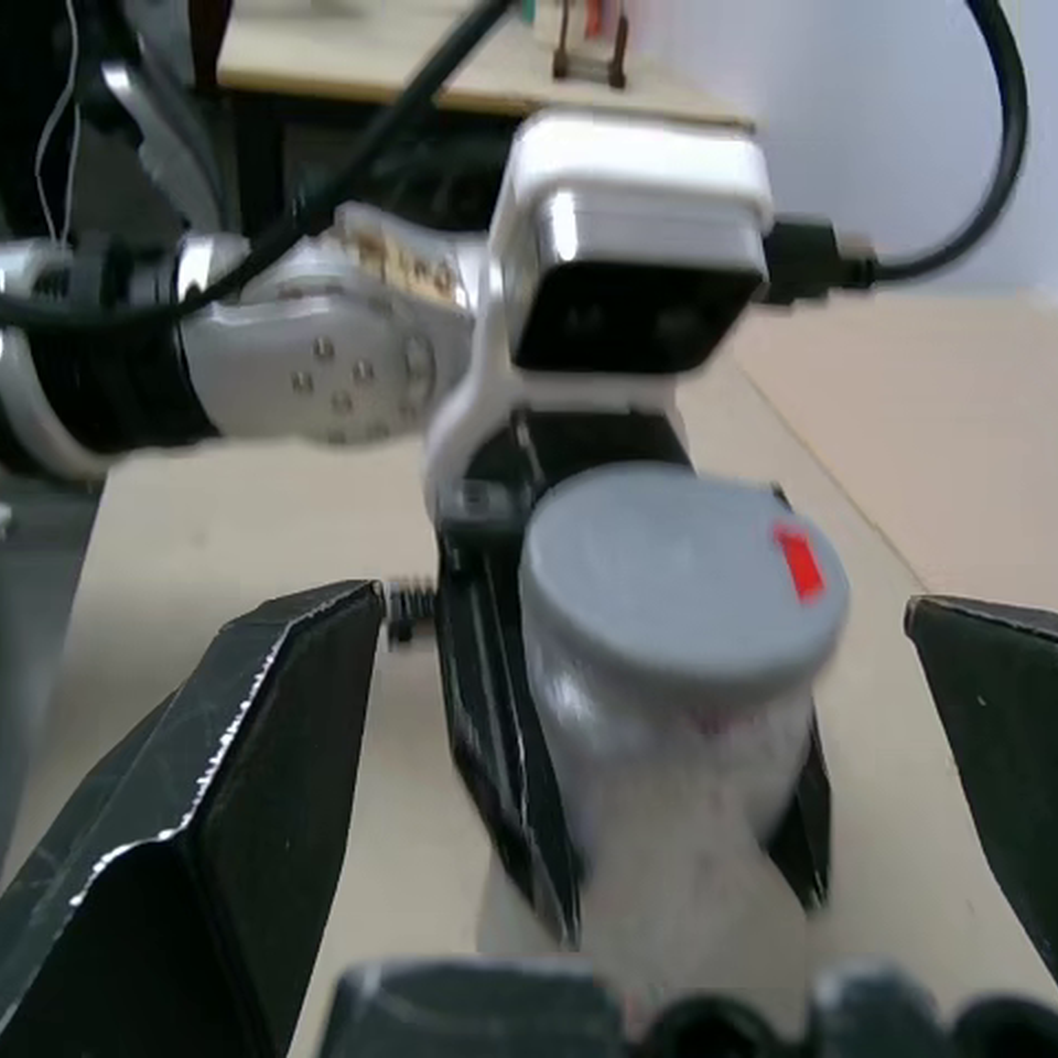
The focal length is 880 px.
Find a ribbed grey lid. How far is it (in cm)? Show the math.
Location: (673, 578)
Endpoints: (526, 549), (842, 618)
Size in pixels = √((842 − 526)² + (618 − 549)²) = 323 px
Actual size ≈ 4.3 cm
Depth = focal length × actual size ÷ size in pixels = 880 × 4.3 ÷ 323 = 11.7 cm
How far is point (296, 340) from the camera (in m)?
0.230
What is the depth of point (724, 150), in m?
0.149
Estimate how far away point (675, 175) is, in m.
0.142
